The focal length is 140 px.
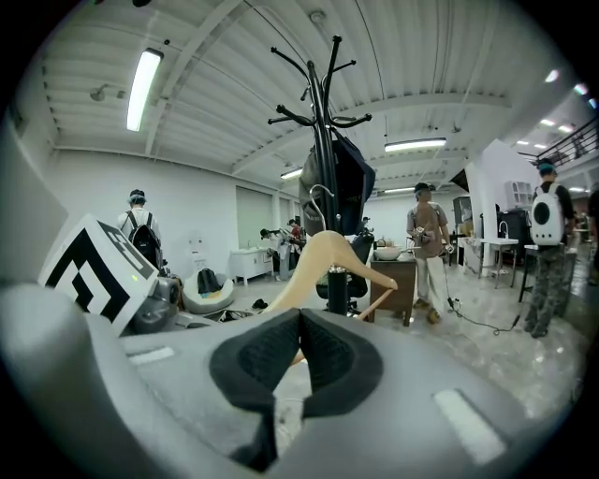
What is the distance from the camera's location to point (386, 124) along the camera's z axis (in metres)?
1.936

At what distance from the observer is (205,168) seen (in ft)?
8.702

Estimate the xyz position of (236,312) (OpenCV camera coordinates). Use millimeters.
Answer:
(-854, 988, 1675)

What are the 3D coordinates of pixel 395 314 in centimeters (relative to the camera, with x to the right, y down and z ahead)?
(124.9, 99.7, 152.8)

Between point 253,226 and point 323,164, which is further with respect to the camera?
point 253,226

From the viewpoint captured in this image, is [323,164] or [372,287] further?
[372,287]

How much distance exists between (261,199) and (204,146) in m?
2.313

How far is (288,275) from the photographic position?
3539mm

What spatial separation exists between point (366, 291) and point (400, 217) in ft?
13.314

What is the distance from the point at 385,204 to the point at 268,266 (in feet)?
14.442

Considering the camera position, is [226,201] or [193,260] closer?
[193,260]

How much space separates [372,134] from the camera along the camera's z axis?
2263 millimetres

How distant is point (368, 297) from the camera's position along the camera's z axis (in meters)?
2.075

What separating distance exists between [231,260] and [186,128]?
2.942 metres

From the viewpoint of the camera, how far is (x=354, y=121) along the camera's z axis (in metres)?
0.316

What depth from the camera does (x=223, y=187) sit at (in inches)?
126.79

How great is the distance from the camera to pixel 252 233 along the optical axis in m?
3.972

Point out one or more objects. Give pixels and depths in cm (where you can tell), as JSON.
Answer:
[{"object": "table", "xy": [401, 286], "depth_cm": 126.6}, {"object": "hanger", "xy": [322, 262]}]
